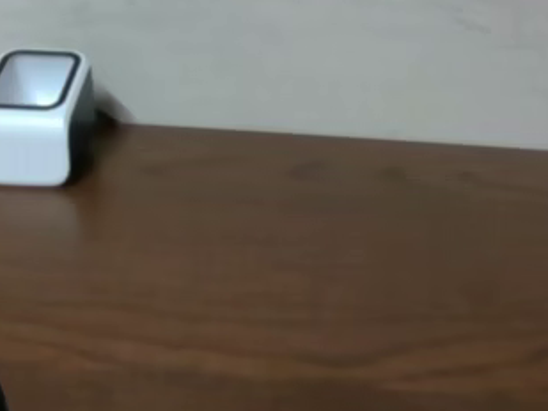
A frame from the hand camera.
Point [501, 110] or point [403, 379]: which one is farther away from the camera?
Point [501, 110]

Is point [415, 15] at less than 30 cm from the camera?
No

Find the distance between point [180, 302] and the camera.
~37.8 cm

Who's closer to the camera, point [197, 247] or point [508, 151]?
Point [197, 247]

